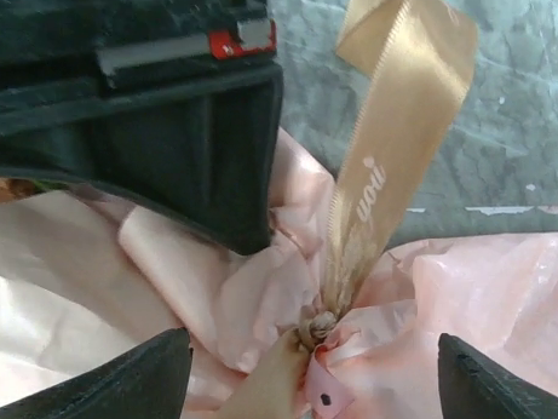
Can you tell me the distance from the gripper's fingers to the tan ribbon near (x=408, y=38) (inches)? Answer: 3.5 in
